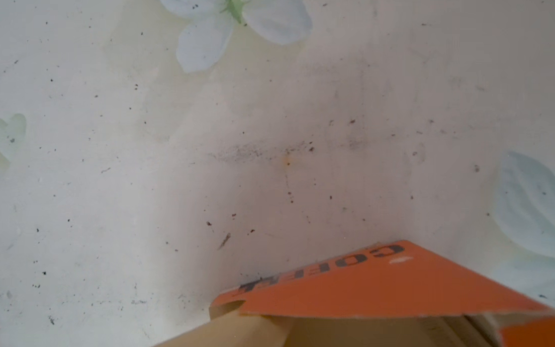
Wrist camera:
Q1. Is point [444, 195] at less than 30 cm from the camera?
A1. Yes

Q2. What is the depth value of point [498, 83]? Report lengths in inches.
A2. Looks like 8.1 in.

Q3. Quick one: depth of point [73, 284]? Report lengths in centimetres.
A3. That's 21.1 cm.

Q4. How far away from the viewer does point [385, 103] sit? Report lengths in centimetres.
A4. Maybe 20.8 cm.

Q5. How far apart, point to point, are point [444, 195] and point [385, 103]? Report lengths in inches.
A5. Around 2.2 in, point to point.

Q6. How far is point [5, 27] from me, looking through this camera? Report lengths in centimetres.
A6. Maybe 23.7 cm.

